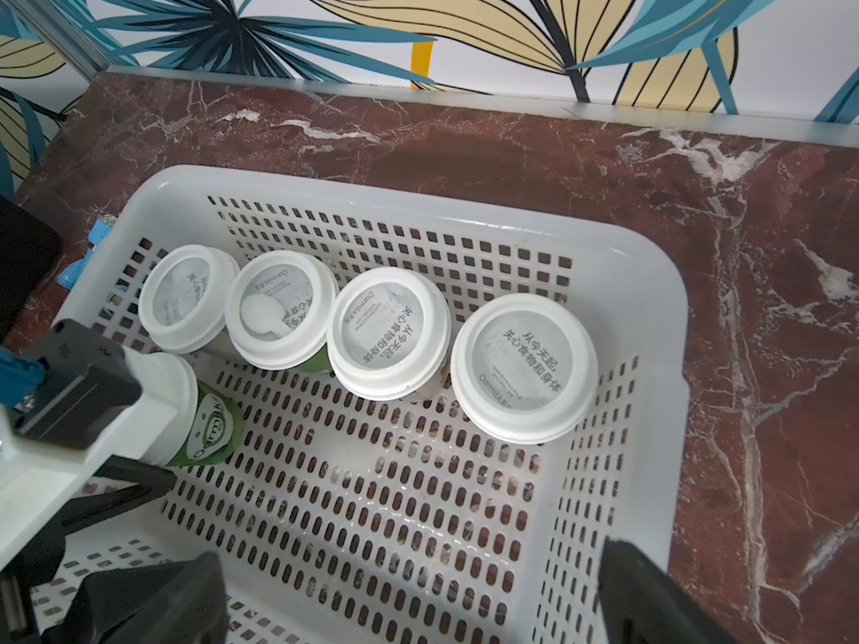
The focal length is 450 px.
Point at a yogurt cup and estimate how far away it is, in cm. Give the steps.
Pixel: (524, 357)
Edges: (451, 368), (597, 368)
Span in the image = 597 - 451 = 146 px
Actual span ≈ 6.9 cm
Distance from the camera = focal length × actual span / span in the image = 450 × 6.9 / 146 = 21.3 cm
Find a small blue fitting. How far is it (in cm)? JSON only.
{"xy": [5, 379], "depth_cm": 14.5}
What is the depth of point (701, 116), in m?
0.356
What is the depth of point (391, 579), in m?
0.272
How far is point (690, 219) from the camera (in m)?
0.309
